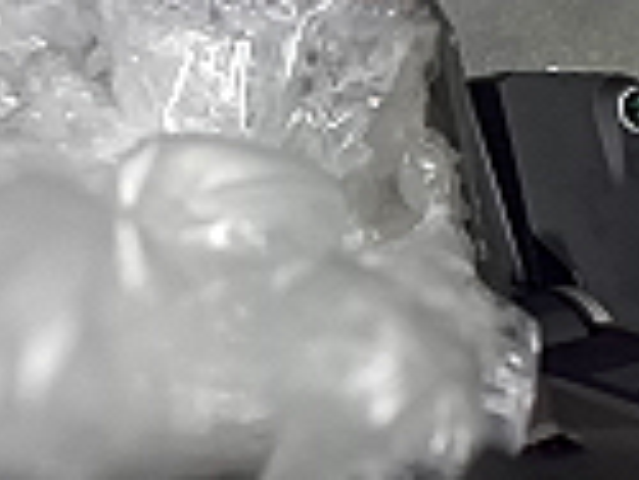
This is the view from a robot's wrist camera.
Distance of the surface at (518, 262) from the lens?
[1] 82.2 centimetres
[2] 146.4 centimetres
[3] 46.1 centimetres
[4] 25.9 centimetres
[3] 46.1 centimetres
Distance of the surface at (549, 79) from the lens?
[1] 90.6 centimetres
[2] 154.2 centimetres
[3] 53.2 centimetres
[3] 53.2 centimetres
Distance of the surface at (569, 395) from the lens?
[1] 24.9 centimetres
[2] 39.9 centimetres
[1] 24.9 centimetres
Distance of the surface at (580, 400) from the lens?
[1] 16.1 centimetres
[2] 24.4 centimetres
[2] 24.4 centimetres
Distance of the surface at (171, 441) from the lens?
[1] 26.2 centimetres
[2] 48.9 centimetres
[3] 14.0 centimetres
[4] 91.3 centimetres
[3] 14.0 centimetres
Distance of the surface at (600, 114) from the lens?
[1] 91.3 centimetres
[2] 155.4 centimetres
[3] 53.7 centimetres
[3] 53.7 centimetres
